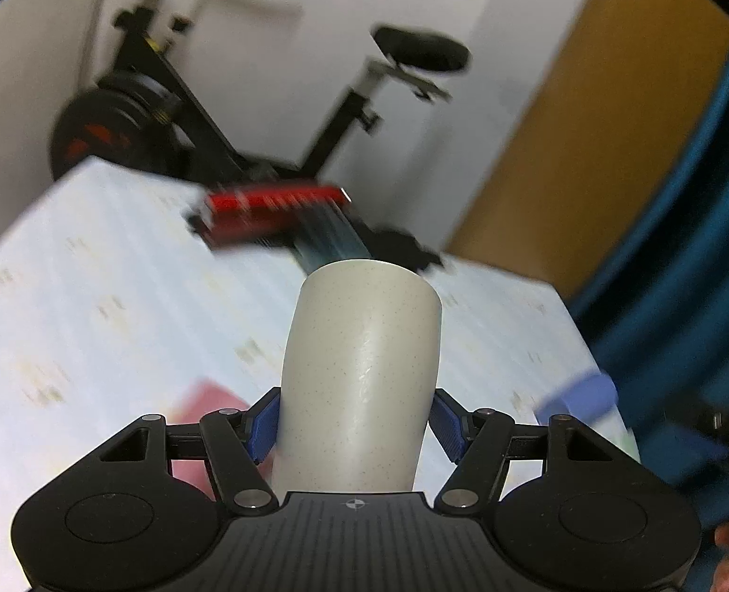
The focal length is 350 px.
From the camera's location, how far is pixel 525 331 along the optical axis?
1.614ft

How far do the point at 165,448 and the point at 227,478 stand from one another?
0.072 feet

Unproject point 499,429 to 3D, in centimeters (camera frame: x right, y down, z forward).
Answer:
(3.8, 3.7, 8.9)

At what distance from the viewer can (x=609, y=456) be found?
67mm

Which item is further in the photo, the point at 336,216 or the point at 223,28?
the point at 223,28

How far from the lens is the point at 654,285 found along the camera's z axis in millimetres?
504

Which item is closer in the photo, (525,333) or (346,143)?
(525,333)

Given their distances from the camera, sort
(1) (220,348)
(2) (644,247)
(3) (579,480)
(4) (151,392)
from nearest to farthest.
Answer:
(3) (579,480) < (4) (151,392) < (1) (220,348) < (2) (644,247)

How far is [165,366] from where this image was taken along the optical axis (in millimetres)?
258

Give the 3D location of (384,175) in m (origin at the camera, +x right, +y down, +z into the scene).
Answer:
(0.066, -0.402, 1.131)

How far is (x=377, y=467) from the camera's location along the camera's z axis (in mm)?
109

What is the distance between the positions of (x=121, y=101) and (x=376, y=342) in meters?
0.904

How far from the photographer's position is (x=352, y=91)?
2.238ft

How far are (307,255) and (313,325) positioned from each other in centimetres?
26.7

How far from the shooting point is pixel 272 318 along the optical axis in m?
0.340

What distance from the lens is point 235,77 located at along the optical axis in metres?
0.854

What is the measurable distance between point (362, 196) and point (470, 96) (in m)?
0.543

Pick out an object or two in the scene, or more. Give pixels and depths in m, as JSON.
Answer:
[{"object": "table", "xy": [104, 299], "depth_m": 0.273}, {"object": "beige cup", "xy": [363, 370], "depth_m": 0.120}]
